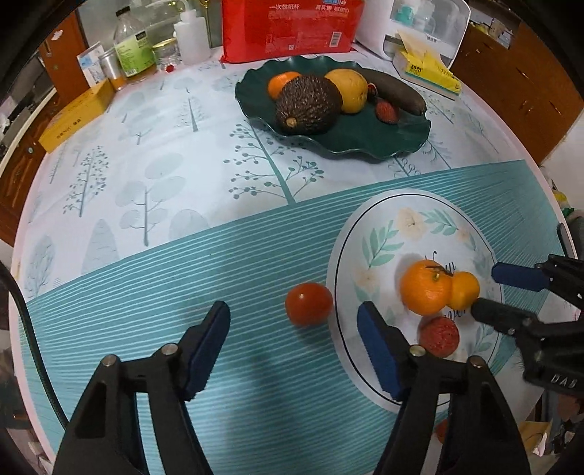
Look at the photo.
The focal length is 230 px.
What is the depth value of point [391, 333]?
That's 8.2 cm.

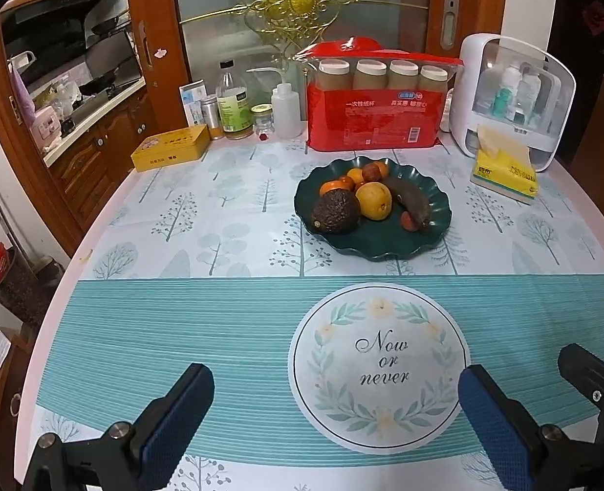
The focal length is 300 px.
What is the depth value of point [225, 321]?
That's 35.1 cm.

